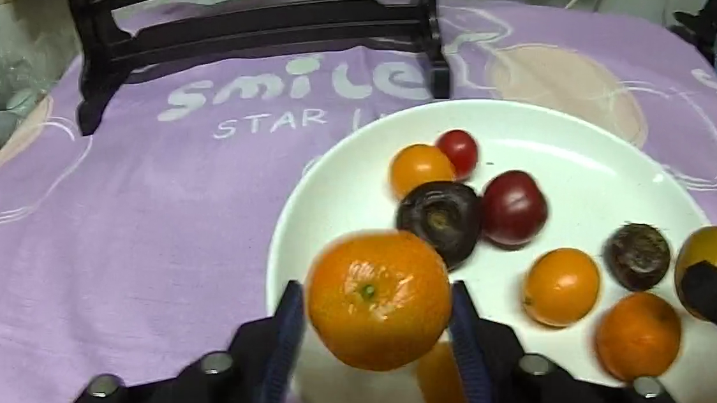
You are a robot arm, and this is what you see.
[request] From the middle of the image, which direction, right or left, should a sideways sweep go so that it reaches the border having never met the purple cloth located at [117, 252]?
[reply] right
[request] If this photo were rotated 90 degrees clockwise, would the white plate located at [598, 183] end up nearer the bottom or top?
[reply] bottom
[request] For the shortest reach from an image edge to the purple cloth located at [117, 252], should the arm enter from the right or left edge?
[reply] left
